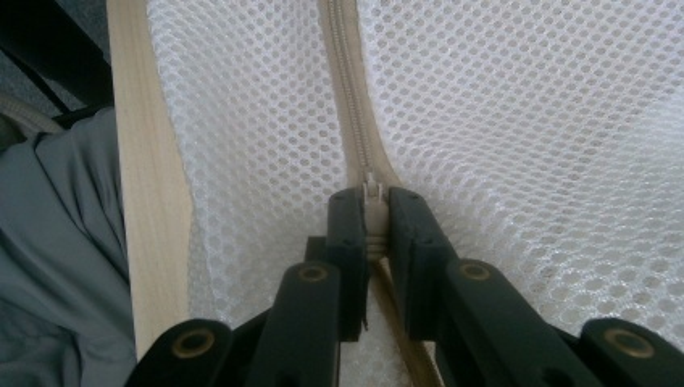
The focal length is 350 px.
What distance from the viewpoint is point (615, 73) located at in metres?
0.128

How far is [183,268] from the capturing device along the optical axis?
0.441ft

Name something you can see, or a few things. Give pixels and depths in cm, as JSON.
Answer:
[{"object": "beige zipper", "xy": [347, 97], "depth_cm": 10.7}]

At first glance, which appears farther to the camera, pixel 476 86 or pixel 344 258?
pixel 476 86

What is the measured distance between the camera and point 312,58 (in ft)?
0.372

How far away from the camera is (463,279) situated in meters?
0.064

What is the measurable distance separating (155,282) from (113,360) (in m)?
0.086

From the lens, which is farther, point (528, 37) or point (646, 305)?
point (528, 37)

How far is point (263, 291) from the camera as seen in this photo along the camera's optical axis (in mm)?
90

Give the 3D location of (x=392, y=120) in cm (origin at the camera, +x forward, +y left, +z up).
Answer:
(10.8, -1.6, 2.3)

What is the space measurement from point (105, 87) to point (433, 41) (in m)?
0.367

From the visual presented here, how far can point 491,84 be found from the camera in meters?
0.115

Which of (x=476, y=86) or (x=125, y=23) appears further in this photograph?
(x=125, y=23)

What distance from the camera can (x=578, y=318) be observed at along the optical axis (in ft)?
0.267

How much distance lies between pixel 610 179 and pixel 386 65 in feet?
0.235

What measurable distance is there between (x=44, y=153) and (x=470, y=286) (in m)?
0.266

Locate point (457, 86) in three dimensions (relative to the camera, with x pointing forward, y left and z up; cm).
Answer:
(11.4, -3.8, 3.5)

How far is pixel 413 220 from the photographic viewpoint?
0.079 metres
